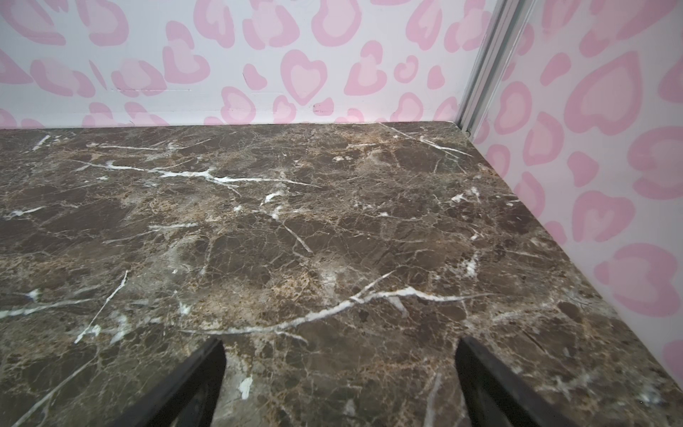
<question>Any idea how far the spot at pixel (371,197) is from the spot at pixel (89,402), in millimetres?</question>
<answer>266 millimetres</answer>
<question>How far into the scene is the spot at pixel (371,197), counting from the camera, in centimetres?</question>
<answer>28.0 centimetres</answer>
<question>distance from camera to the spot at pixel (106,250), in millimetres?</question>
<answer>220 millimetres</answer>
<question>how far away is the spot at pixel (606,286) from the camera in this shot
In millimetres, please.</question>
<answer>254 millimetres</answer>
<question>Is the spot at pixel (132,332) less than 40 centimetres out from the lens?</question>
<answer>yes</answer>
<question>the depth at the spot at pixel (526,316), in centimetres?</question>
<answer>19.4 centimetres</answer>
